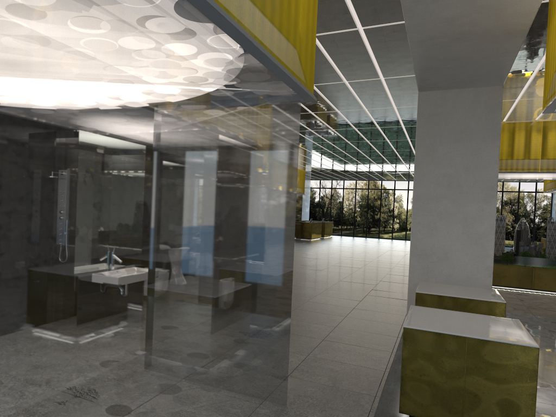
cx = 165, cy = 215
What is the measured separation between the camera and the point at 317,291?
46.9 feet

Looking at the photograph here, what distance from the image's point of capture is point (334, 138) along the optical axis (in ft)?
70.2

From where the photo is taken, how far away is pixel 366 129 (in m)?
18.8

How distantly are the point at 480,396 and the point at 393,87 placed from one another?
31.2 ft

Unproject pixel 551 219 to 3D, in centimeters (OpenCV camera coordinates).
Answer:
(1500, 16, 1799)

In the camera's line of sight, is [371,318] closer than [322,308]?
Yes

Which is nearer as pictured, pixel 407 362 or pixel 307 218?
pixel 407 362

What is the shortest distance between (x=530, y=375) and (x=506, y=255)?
49.2ft

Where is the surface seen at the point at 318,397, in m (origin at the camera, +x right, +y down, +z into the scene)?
(2.03, 2.42, 6.19)

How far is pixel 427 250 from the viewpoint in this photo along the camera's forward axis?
1071 cm

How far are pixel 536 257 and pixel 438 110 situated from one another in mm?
11347

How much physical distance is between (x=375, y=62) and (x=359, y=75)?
2.74ft

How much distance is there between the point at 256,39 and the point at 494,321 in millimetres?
4949

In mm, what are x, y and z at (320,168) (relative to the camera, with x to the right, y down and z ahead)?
(12193, -3728, 36360)

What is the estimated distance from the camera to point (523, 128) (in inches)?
633

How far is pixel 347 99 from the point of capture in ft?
46.0

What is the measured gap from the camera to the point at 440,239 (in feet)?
34.7

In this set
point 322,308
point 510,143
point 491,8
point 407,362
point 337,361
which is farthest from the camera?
point 510,143

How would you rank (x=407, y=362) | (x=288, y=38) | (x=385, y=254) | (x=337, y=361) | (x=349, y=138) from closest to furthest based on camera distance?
(x=288, y=38) < (x=407, y=362) < (x=337, y=361) < (x=349, y=138) < (x=385, y=254)

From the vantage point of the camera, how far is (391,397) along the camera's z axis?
6.28 metres

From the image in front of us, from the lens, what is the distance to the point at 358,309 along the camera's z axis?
39.3 ft

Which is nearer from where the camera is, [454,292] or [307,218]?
[454,292]

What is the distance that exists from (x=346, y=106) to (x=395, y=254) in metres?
17.3
